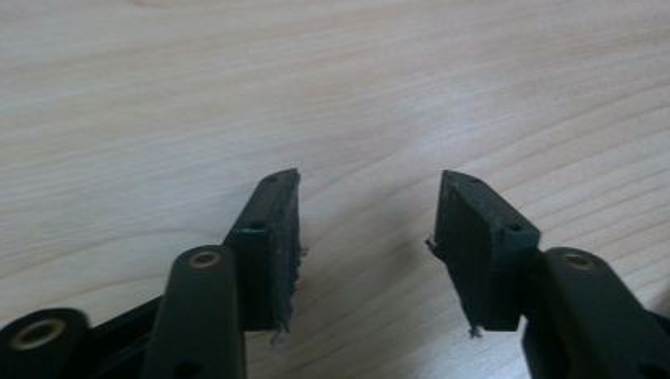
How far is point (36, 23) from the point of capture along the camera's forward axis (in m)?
0.14

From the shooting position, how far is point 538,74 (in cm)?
14.6

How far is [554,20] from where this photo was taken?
0.16 metres

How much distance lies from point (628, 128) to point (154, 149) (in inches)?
7.10

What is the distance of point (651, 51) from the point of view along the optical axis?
15.3 centimetres

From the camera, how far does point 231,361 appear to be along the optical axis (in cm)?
4.9

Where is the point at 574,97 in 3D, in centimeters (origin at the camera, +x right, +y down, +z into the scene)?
(9.7, -3.8, 14.2)

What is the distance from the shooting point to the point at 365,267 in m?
0.11

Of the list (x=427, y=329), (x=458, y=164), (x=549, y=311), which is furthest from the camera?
(x=458, y=164)

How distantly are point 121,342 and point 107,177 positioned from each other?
0.252 feet

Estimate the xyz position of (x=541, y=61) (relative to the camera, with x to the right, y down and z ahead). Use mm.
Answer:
(87, -54, 148)

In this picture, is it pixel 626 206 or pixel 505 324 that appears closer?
pixel 505 324

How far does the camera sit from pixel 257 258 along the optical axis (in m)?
0.07

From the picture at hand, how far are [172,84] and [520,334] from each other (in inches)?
5.85

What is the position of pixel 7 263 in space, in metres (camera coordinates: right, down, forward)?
(-0.101, 0.023, 0.109)

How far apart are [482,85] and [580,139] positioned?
1.67 inches

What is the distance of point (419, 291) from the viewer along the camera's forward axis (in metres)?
0.11

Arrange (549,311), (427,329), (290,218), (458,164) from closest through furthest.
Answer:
1. (549,311)
2. (290,218)
3. (427,329)
4. (458,164)

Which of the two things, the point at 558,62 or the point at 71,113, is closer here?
the point at 71,113

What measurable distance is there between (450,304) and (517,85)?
0.09 m

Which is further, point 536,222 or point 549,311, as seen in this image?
point 536,222

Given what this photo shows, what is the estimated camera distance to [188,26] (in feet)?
0.48

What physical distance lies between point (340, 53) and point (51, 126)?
110 millimetres
